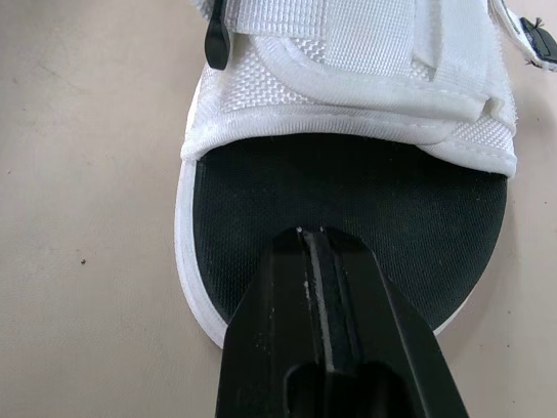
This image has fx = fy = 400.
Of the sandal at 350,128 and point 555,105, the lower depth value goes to the sandal at 350,128.
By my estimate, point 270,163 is 100 mm from the camera.
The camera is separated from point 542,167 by 160 mm.
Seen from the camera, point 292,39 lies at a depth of 84 mm.
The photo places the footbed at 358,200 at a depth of 106 mm.
